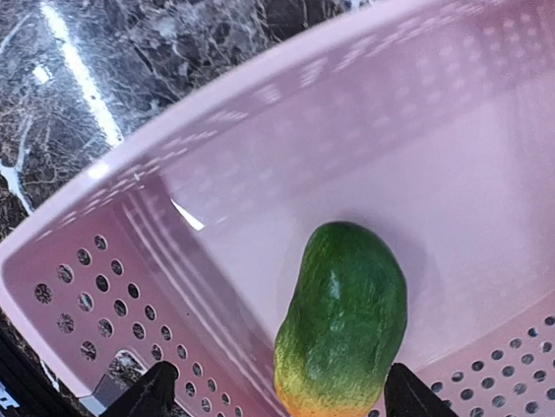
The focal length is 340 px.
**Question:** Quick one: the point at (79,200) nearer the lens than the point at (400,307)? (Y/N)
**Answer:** Y

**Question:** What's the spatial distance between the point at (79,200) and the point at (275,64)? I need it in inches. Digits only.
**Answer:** 2.4

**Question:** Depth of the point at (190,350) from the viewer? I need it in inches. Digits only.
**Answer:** 6.9

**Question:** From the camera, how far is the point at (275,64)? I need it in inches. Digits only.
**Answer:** 2.7

